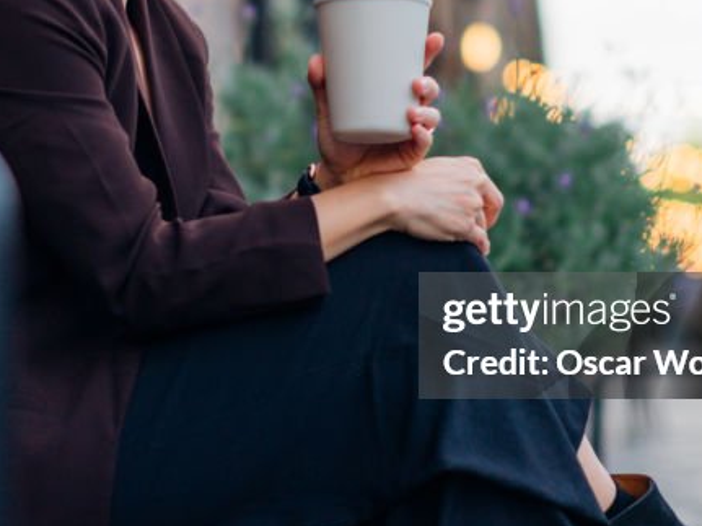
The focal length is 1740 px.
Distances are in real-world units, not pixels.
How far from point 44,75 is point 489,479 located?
0.64 meters

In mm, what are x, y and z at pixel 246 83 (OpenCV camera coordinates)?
(-326, -561, 5434)

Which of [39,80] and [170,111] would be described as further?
[170,111]

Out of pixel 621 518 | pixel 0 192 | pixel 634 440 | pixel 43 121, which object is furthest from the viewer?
pixel 634 440

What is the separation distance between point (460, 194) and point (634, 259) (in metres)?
2.47

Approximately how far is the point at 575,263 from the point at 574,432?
2.34m

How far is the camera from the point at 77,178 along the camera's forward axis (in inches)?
72.1

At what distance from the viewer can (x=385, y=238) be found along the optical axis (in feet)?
6.49

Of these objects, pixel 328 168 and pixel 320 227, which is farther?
pixel 328 168

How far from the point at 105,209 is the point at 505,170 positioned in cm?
279

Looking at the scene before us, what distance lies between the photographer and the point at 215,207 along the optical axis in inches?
93.2

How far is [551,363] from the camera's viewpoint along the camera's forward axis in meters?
1.98

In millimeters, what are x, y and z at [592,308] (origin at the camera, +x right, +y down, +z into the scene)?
(560, 104, 4114)

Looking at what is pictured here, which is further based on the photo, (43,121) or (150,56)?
(150,56)

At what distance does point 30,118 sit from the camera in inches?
72.5

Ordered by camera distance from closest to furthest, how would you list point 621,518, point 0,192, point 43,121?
point 0,192, point 43,121, point 621,518

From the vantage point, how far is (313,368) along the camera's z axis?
1942 mm

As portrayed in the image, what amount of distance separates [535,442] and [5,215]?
79 cm

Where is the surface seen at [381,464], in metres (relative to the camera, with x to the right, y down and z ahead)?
(0.03, 0.22, 1.96)

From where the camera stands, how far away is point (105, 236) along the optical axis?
1.83 metres

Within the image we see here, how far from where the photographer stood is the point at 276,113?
5255 millimetres

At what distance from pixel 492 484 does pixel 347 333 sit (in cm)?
23

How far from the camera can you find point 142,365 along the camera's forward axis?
6.42 feet
